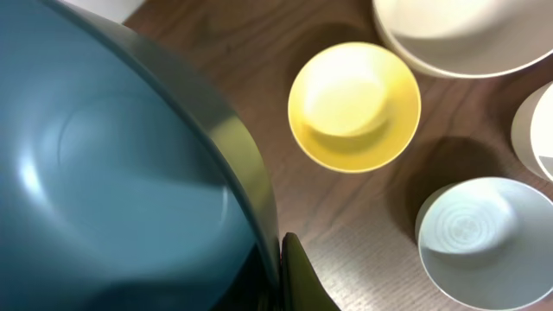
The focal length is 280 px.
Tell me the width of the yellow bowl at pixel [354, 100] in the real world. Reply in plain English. Maybe 120 mm.
